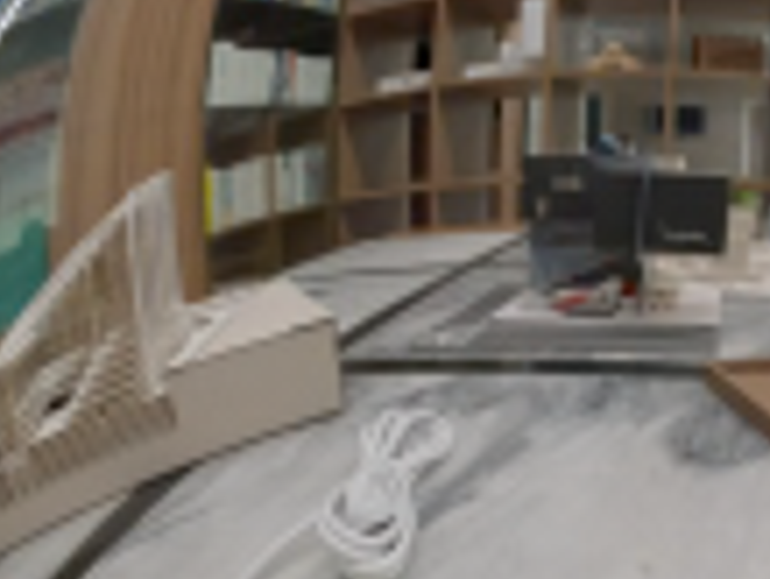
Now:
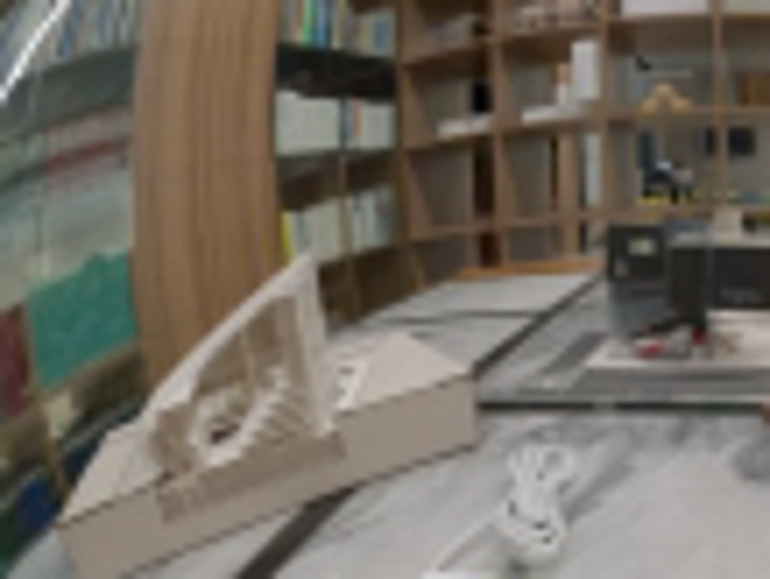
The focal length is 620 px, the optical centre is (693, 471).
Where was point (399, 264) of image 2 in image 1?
[325, 225]
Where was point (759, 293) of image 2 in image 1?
[705, 234]
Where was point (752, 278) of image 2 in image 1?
[697, 217]
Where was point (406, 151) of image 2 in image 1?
[341, 108]
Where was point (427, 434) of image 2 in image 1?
[276, 397]
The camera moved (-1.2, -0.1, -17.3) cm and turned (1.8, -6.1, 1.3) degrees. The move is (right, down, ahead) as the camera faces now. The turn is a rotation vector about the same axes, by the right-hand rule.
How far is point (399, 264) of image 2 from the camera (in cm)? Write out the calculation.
Same point in image 1: (325, 225)
Lens distortion: too large to triangulate
Estimated depth ≈ 290.1 cm
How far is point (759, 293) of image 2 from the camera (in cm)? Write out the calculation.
Same point in image 1: (705, 234)
Lens distortion: too large to triangulate
Estimated depth ≈ 84.7 cm
